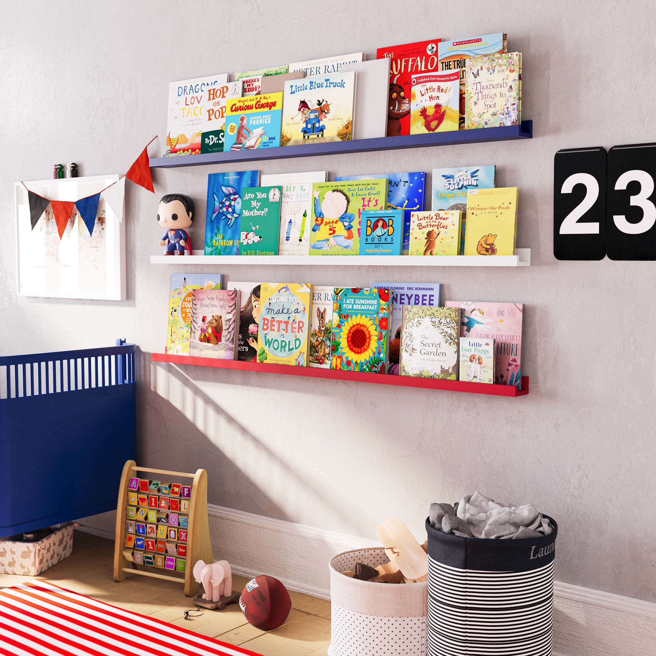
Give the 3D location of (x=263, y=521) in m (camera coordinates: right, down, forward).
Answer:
(-0.24, 0.72, 2.68)

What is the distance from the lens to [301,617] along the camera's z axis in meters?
2.37

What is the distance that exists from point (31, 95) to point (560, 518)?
116 inches

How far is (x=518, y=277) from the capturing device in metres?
2.13

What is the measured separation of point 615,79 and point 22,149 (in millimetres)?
2684

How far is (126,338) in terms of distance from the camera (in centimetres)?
308

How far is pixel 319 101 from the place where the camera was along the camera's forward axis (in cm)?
242

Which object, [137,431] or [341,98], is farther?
[137,431]

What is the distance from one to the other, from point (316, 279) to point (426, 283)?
0.44 metres

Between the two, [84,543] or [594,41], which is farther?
[84,543]

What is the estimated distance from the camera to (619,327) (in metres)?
1.97

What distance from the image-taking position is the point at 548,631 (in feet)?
6.06

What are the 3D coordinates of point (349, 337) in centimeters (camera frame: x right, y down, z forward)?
(7, 3, 238)

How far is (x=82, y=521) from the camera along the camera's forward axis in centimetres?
325

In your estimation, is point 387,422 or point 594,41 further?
point 387,422

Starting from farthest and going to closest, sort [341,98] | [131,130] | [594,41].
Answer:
[131,130] > [341,98] > [594,41]

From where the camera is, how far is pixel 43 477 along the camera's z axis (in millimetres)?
2666

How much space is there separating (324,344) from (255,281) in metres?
0.41

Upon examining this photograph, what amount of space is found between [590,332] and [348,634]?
108cm

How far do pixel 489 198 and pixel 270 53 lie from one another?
105cm

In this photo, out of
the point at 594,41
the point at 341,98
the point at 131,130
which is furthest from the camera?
the point at 131,130

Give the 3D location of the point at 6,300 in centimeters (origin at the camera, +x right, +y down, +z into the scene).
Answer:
(-159, -14, 355)

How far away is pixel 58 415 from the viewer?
2709 mm
